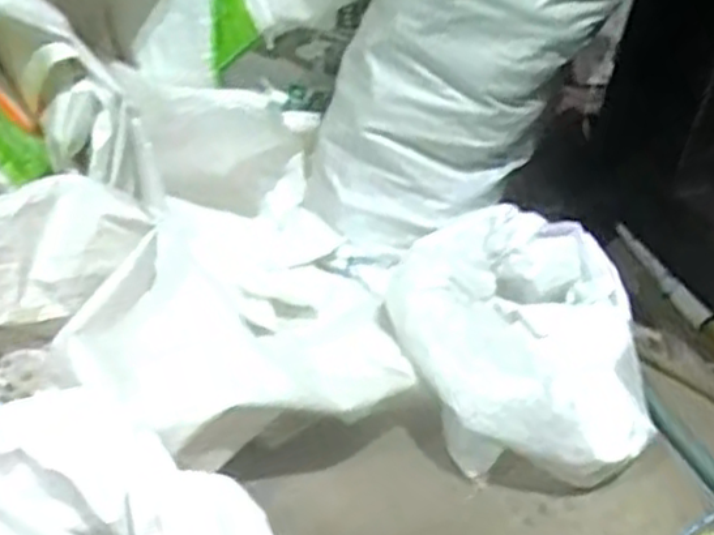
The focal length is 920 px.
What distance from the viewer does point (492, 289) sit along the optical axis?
1.15 meters

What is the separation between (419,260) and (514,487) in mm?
280

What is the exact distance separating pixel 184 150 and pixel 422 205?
1.139 feet

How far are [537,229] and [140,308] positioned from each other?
51.1 centimetres

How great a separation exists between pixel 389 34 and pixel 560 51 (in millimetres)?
210

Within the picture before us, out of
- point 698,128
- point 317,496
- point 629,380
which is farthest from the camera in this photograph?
point 698,128

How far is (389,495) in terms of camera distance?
3.294 feet

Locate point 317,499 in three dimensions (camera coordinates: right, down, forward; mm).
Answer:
(-42, 249, 991)

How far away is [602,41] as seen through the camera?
1.88 metres

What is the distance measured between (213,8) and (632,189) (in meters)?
0.64

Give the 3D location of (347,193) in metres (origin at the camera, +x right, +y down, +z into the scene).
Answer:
(-0.012, -0.098, 1.225)

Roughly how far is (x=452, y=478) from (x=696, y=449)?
0.985 ft

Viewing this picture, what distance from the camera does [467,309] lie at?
1.05 m

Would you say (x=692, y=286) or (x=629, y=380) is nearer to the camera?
(x=629, y=380)

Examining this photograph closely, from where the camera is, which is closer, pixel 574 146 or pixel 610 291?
pixel 610 291

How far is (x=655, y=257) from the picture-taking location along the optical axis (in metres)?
1.35

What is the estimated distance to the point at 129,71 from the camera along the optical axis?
1302 millimetres

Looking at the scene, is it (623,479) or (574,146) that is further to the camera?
(574,146)

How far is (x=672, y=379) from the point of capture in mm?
1219

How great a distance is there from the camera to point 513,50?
44.31 inches

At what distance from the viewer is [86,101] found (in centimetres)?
108.4

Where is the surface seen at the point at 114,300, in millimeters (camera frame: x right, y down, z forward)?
(-243, 33, 914)

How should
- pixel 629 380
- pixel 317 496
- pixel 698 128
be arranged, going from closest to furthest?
pixel 317 496 < pixel 629 380 < pixel 698 128
